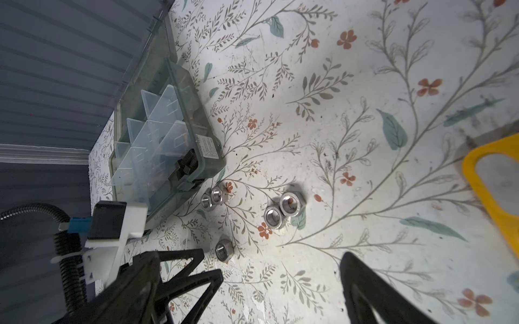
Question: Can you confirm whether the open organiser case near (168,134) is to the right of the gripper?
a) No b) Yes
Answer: a)

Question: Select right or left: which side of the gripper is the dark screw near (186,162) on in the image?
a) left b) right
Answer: a)

